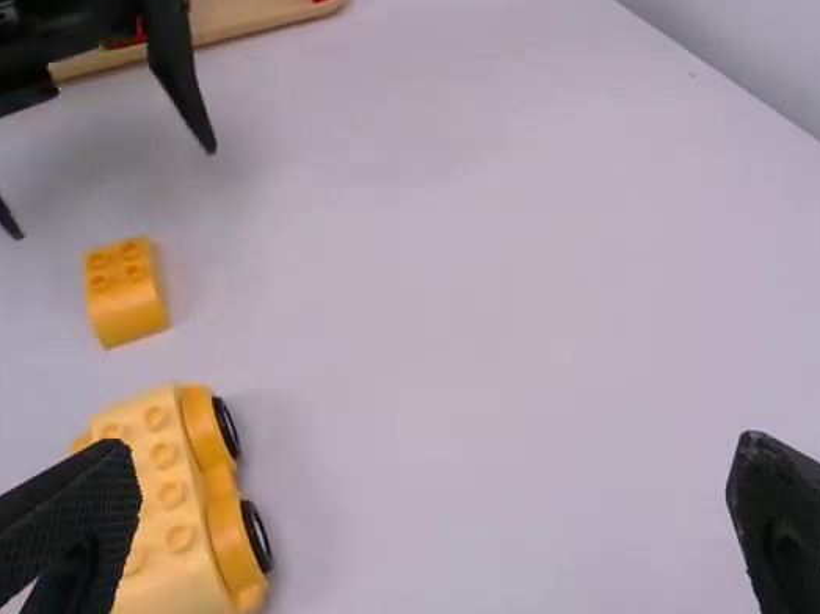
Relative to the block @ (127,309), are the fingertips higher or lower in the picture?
lower

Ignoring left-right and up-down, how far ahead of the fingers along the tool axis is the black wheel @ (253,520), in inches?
about 3.4 in

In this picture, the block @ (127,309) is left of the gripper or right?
left

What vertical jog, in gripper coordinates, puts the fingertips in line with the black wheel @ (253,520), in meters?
down by 0.115 m

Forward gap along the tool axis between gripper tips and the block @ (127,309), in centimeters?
about 18.0 cm

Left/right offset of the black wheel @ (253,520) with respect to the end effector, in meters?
left by 0.064 m

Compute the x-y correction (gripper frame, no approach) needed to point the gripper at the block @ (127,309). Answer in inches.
left by 5.7 in / down by 3.3 in

